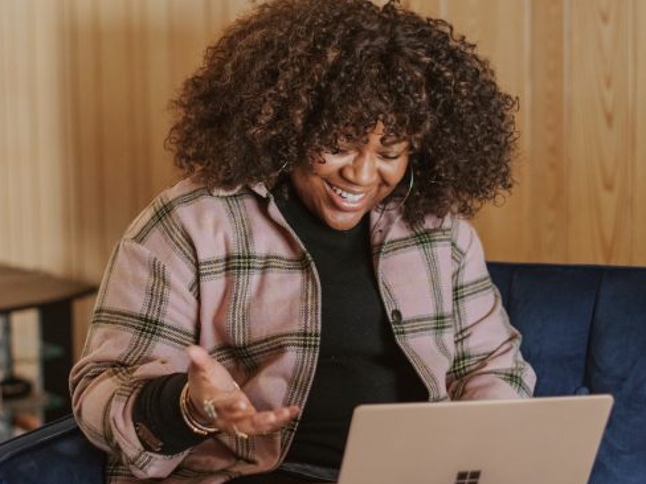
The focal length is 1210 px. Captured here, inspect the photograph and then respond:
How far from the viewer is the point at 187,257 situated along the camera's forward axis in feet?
5.70

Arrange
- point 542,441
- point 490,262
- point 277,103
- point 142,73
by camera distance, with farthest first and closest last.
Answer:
1. point 142,73
2. point 490,262
3. point 277,103
4. point 542,441

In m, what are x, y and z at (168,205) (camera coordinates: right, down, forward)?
(-0.23, -0.05, 1.77)

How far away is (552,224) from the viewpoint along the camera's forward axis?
2.43 m

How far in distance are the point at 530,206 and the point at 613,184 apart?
18cm

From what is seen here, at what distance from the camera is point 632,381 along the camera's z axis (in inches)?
73.7

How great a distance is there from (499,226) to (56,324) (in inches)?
50.4

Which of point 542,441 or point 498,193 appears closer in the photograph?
point 542,441

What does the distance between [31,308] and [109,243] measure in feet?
1.10

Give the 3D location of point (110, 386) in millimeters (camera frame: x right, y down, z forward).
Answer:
(-284, 194, 1614)

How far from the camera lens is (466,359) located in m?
1.90

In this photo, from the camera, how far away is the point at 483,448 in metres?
1.40

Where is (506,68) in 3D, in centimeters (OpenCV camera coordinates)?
(37, -35, 245)

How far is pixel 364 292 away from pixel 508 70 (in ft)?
2.67

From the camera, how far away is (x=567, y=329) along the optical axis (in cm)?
194

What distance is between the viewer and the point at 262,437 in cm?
173

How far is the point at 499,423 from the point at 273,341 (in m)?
0.46

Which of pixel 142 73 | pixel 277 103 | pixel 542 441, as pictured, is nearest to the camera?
pixel 542 441

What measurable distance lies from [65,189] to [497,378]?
6.09 ft

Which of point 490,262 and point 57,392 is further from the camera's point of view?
point 57,392

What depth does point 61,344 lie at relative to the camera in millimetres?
3200

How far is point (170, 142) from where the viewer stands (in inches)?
76.7
